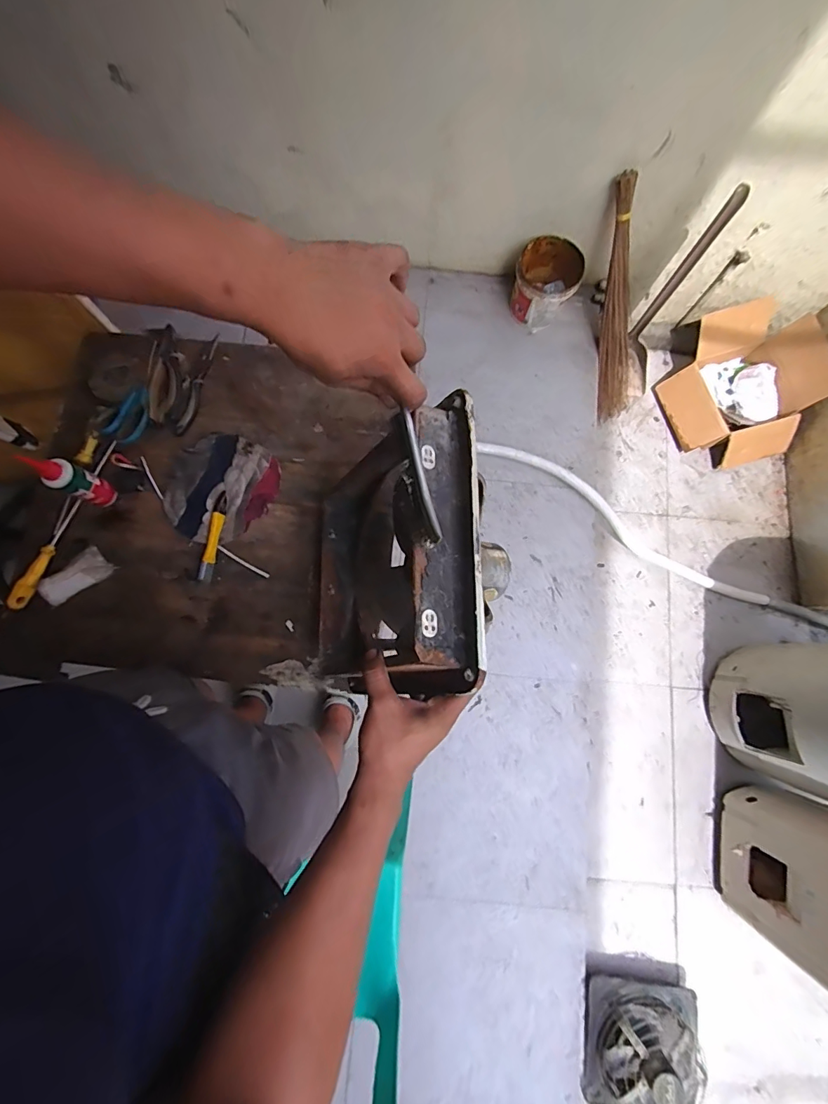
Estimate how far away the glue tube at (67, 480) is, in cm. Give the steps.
Endpoints: (17, 458), (117, 495)
True span ≈ 15.2 cm
Apparent span = √((117 - 17)² + (495 - 458)²) = 107 px
Focal length ≈ 460 px
Distance from the camera = focal length · true span / apparent span = 460 · 15.2 / 107 = 65.3 cm
